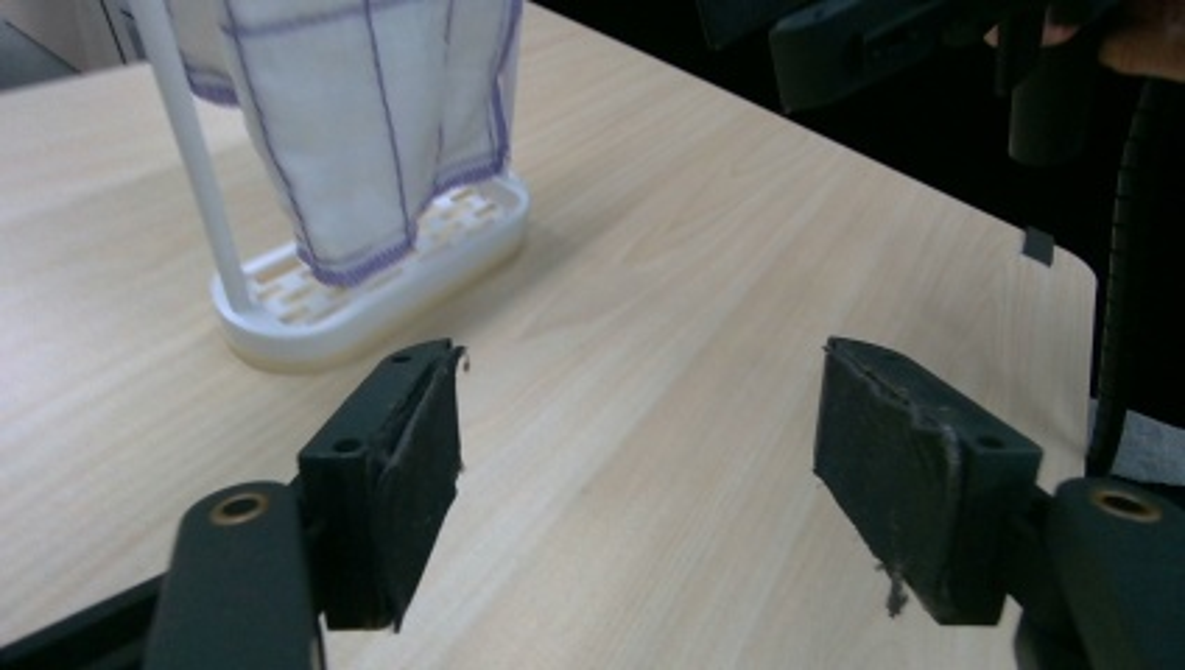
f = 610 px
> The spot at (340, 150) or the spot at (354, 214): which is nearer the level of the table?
The spot at (354, 214).
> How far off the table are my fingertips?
0.132 m.
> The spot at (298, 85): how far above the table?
0.121 m.
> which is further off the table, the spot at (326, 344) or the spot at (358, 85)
The spot at (358, 85).
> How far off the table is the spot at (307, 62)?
0.126 m.
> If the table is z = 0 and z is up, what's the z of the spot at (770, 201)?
0.000 m.
